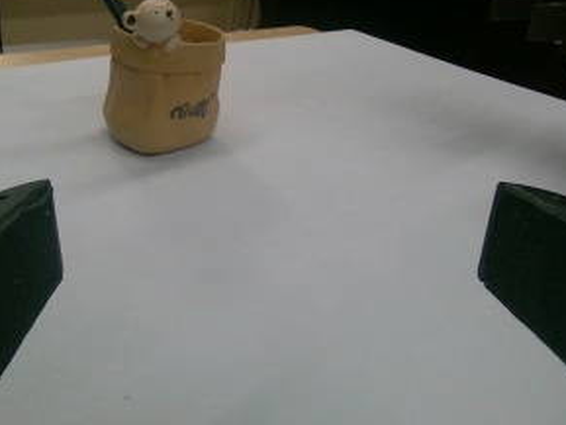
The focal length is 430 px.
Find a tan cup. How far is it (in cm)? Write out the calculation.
Location: (163, 87)
Edges: (110, 81), (216, 92)
Size in pixels = sqrt((216 - 110)^2 + (92 - 81)^2) = 107 px
Actual size ≈ 7.2 cm
Depth = focal length * actual size / size in pixels = 430 * 7.2 / 107 = 28.9 cm
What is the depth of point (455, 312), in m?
0.213
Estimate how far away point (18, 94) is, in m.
0.355
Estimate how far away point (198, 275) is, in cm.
21.2
